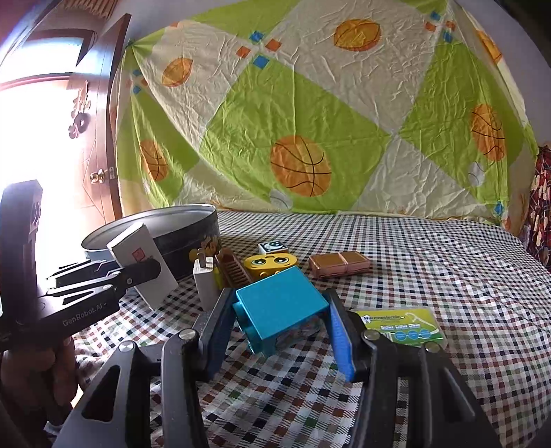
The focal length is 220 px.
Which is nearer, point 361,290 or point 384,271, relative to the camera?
point 361,290

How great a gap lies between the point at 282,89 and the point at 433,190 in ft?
1.504

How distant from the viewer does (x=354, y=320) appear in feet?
0.265

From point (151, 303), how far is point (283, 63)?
589 mm

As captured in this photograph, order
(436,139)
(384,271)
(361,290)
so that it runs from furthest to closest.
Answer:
(436,139) > (384,271) > (361,290)

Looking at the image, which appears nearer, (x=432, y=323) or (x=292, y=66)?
(x=432, y=323)

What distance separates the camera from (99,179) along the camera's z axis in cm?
71.2

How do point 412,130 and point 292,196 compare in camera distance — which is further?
point 292,196

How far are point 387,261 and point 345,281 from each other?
8.8 centimetres

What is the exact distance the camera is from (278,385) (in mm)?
117

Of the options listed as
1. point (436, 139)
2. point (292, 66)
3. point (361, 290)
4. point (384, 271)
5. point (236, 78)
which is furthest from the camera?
point (236, 78)

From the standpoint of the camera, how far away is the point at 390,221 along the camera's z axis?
0.469 metres

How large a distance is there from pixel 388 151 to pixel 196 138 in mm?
540

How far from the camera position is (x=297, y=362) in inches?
5.42

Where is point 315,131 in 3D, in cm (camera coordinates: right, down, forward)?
(9.7, -22.7, 48.7)

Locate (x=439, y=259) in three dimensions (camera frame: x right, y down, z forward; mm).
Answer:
(263, 52, 267)

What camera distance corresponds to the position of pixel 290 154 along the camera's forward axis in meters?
0.524

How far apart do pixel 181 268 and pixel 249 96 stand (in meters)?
0.473

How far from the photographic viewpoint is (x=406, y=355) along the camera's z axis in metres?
0.058

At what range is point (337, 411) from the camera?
0.302 feet

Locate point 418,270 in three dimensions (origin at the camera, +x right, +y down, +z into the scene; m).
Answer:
(0.200, 0.062, 0.246)

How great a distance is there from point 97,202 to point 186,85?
725 mm

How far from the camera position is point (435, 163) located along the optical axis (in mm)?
408
